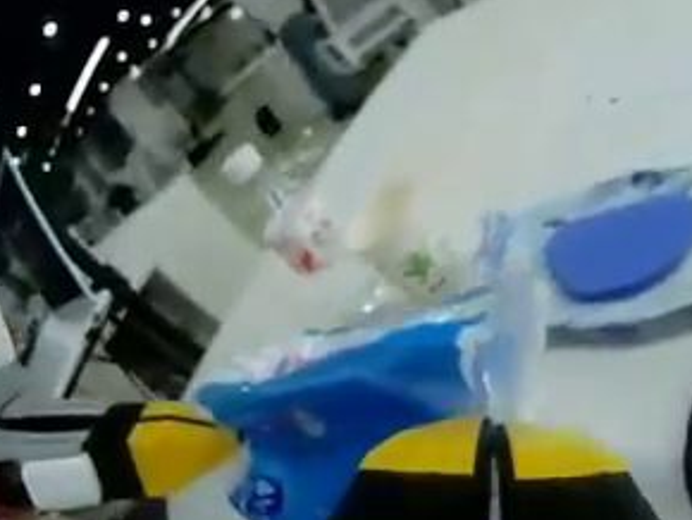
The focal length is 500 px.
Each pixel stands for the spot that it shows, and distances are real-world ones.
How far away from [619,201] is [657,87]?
0.490 feet

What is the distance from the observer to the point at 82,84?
4.641 meters

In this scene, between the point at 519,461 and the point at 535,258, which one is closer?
the point at 519,461

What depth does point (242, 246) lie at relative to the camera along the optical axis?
2.188 meters

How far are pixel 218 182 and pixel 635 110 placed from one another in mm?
4991

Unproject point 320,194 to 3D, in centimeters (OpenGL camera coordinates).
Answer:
(-3.8, 9.5, -74.4)

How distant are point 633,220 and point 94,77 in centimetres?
554.9

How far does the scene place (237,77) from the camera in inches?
192.05

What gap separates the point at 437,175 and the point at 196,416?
15.55 inches

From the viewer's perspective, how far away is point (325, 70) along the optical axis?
10.843 feet

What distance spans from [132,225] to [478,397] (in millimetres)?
2365

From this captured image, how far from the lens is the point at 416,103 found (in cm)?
73.6

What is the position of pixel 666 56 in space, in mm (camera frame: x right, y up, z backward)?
(297, 194, -381)

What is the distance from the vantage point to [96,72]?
464.0 centimetres

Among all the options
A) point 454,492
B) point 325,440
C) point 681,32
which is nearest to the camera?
point 454,492

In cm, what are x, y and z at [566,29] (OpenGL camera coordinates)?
(27.6, 30.1, -56.3)

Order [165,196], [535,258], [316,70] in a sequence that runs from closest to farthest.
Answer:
[535,258], [165,196], [316,70]

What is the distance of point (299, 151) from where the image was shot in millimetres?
4234

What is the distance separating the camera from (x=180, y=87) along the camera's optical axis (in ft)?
16.134

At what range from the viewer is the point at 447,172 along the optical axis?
1.706 ft

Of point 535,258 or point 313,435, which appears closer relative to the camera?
point 313,435

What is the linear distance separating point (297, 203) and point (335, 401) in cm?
25.7

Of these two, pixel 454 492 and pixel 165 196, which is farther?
pixel 165 196
